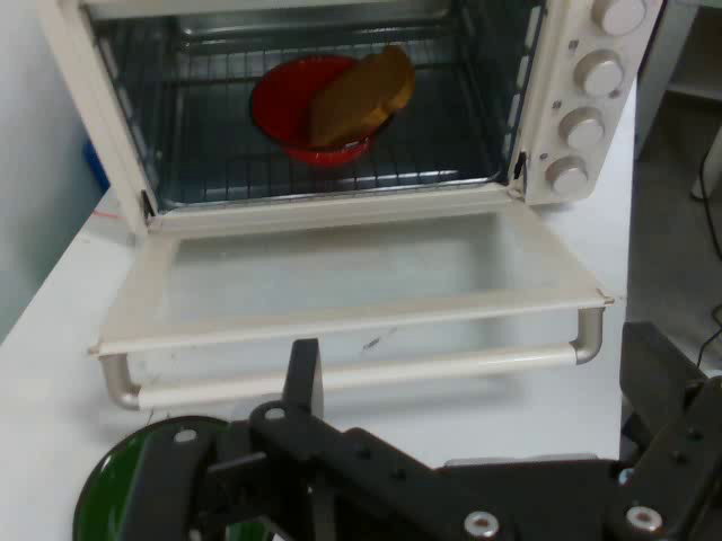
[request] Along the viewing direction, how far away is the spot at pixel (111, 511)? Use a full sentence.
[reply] The depth of the spot at pixel (111, 511) is 53.4 cm.
